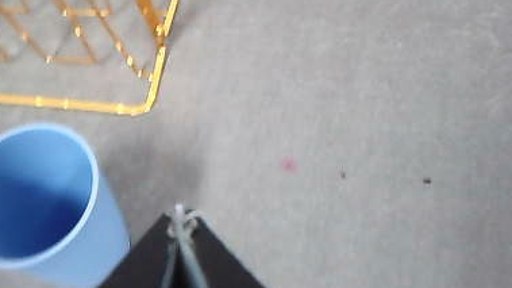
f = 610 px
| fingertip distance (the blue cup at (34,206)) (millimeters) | 278 |
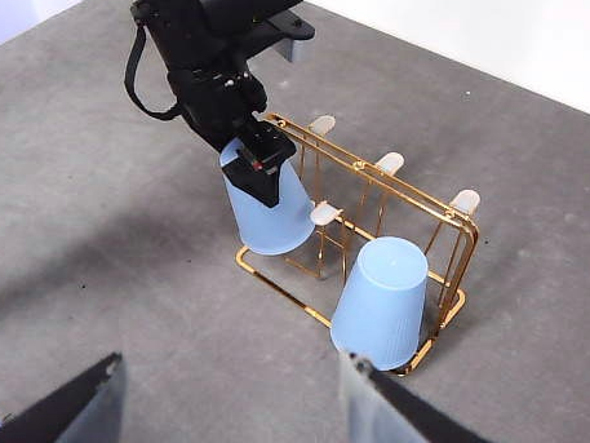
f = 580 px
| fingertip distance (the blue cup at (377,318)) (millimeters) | 369 |
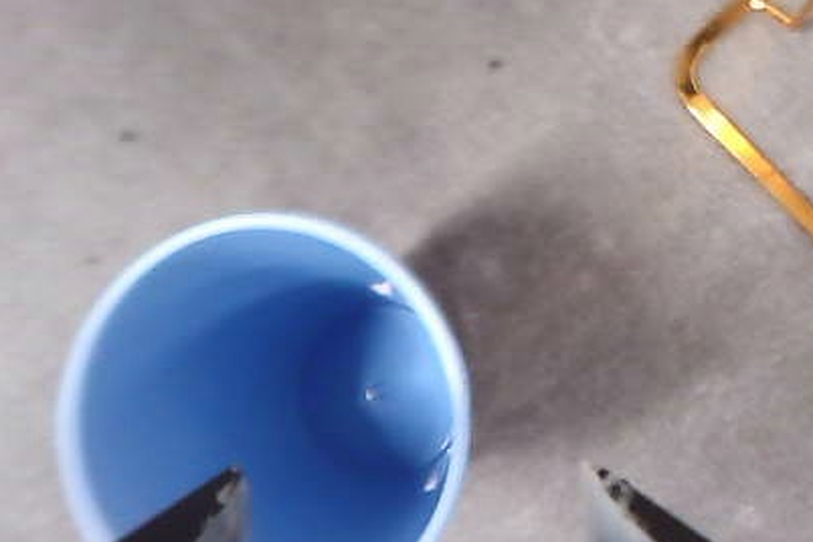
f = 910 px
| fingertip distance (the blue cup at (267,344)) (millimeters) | 134 |
